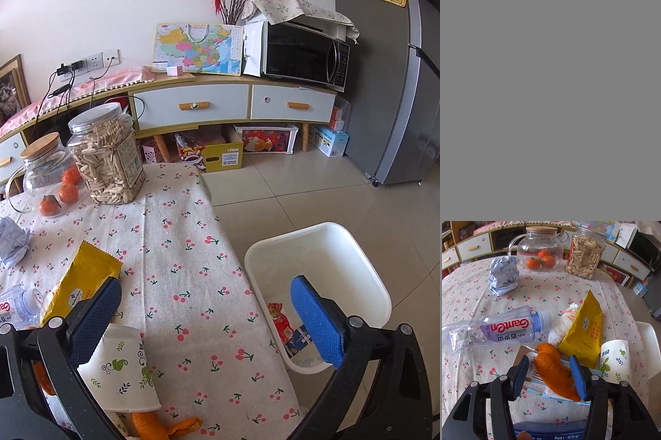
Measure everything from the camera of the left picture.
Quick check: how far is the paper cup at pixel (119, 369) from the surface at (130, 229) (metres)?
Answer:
0.199
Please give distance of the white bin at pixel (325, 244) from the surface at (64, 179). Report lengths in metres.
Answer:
0.510
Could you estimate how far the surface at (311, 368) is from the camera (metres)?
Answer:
0.198
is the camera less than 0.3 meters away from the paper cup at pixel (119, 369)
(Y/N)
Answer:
Y
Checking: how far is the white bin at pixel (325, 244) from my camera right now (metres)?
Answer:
0.386
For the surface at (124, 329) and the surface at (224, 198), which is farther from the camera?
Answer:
surface at (224, 198)
